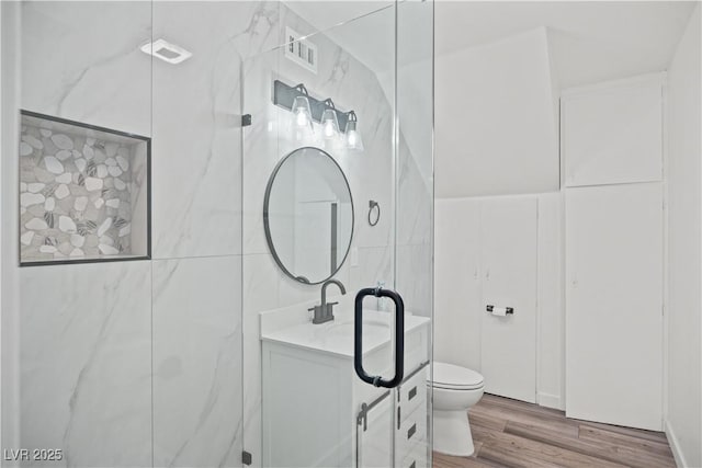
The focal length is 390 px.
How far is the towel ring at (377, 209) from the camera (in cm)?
121.1
